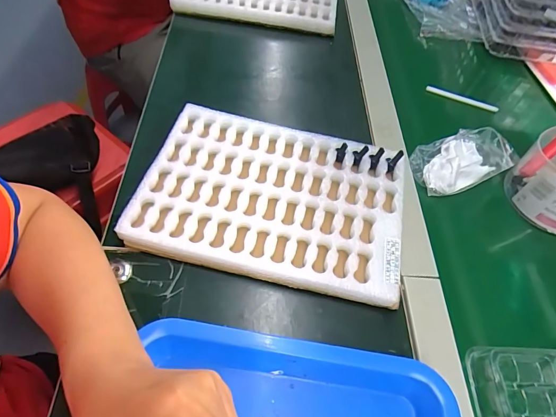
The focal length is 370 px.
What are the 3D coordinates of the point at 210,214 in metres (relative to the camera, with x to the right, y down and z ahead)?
(-0.068, 0.006, 0.372)

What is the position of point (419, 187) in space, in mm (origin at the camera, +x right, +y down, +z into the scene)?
(173, -26, 454)

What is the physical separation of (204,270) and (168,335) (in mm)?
82

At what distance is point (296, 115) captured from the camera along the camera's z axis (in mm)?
522

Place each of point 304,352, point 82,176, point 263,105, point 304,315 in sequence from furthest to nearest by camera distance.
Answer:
1. point 82,176
2. point 263,105
3. point 304,315
4. point 304,352

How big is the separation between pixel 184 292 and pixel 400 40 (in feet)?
2.246

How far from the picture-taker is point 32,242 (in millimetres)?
304

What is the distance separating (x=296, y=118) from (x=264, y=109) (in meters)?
0.051

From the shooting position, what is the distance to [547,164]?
0.409 m

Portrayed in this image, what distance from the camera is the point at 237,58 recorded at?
55.3 centimetres

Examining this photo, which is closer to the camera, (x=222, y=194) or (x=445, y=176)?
(x=222, y=194)

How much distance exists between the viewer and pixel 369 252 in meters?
0.365

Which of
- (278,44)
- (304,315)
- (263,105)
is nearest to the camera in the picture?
(304,315)

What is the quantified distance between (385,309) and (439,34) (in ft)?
1.683

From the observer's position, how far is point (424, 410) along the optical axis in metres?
0.291

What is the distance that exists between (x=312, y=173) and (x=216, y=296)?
0.170 metres

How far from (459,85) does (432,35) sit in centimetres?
10.9

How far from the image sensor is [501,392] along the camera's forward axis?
1.046ft

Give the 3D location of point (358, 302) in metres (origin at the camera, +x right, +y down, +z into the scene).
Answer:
(0.077, 0.091, 0.355)

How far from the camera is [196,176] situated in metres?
0.396

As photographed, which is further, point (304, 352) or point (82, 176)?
point (82, 176)

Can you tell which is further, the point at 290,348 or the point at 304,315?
the point at 304,315

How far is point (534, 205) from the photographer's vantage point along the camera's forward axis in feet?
1.388
